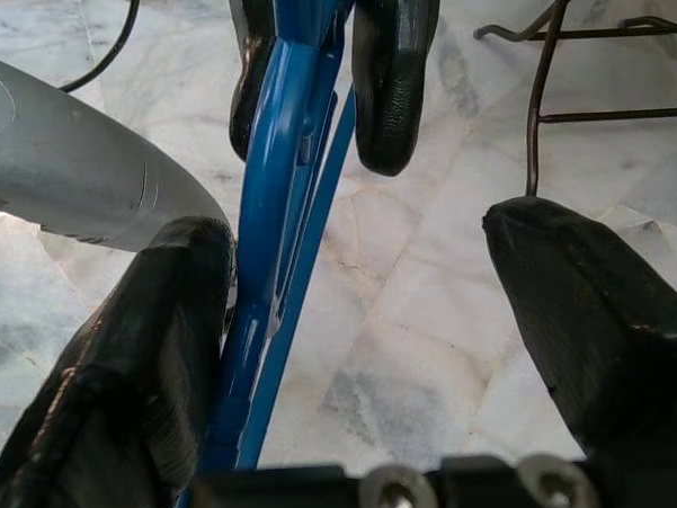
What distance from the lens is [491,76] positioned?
3.691ft

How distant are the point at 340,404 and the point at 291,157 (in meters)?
0.79

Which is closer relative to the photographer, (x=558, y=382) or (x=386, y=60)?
(x=558, y=382)

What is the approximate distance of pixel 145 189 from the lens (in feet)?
1.08

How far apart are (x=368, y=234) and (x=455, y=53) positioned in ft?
1.89

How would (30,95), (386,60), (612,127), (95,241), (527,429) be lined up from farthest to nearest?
(612,127) → (527,429) → (95,241) → (30,95) → (386,60)

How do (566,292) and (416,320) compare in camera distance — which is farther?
(416,320)

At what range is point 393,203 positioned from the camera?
97.6 centimetres

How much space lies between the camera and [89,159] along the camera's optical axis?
0.29m

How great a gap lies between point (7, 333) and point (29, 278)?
0.376 feet

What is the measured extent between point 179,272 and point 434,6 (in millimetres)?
97

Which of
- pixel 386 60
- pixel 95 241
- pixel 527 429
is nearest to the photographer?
pixel 386 60

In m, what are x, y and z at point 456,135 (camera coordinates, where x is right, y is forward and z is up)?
(0.274, 1.044, 0.273)

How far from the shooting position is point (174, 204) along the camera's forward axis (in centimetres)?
35.4

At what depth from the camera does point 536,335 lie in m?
0.08

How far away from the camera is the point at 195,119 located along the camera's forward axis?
1077 mm

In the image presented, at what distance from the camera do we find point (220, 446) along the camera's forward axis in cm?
8.1

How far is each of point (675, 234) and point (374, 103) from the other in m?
1.06

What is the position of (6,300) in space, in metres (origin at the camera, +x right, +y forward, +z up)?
(-0.668, 0.914, -0.093)

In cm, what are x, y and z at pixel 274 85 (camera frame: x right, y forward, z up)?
(-1.1, 7.7, 2.9)

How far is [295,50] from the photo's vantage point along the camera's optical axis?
7.8 centimetres

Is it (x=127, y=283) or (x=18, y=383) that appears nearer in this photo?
(x=127, y=283)

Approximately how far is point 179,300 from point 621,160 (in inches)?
45.61
